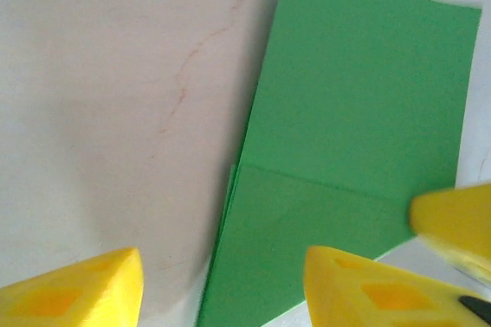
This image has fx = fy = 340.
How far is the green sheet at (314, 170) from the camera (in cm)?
15.6
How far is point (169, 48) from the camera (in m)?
0.154
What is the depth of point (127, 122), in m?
0.146
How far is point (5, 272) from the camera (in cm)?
12.7
